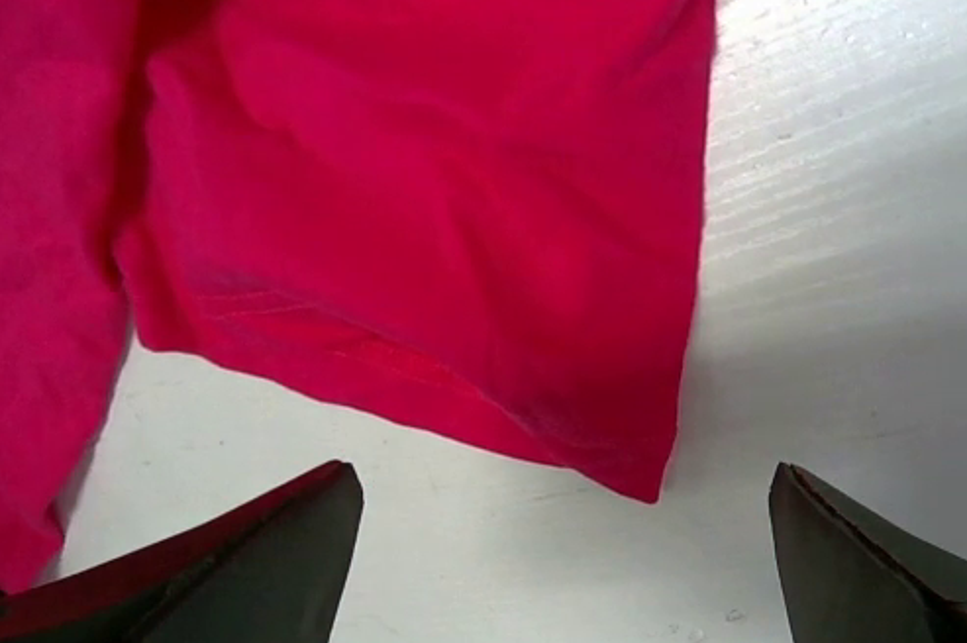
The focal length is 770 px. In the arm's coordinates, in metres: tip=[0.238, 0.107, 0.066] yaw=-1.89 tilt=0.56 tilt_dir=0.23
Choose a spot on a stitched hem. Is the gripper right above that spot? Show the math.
Stitched hem: at (440, 402)
Going straight down, the gripper lands at: (638, 382)
Error right in the picture ≈ -0.059 m
Error up in the picture ≈ -0.015 m
Picture right, in the arm's axes = (cos(yaw), sin(yaw)) = (cos(-1.89), sin(-1.89)) = (-0.314, -0.949)
Picture up, in the arm's axes = (-sin(yaw), cos(yaw)) = (0.949, -0.314)
Move = error right · picture right + error up · picture up = -0.059 · (-0.314, -0.949) + (-0.015) · (0.949, -0.314) = (0.004, 0.061) m
Goal = tip + move = (0.238, 0.107) + (0.004, 0.061) = (0.242, 0.168) m
Distance to move = √(0.004² + 0.061²) = 0.061 m
Lined up (within 0.02 m)? 0.061 ≥ 0.02, so no
